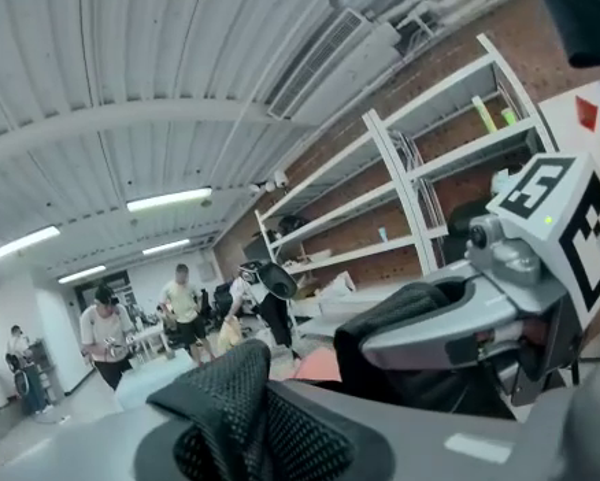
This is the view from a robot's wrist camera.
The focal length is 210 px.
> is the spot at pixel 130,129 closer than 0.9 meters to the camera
no
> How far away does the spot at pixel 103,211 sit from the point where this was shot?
approximately 2.51 meters
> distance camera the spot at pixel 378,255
approximately 2.49 meters
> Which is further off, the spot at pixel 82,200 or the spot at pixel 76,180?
the spot at pixel 82,200
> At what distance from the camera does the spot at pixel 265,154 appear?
approximately 3.37 meters
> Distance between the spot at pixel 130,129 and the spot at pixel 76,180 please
approximately 1.03 meters
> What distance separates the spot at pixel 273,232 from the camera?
approximately 3.13 meters
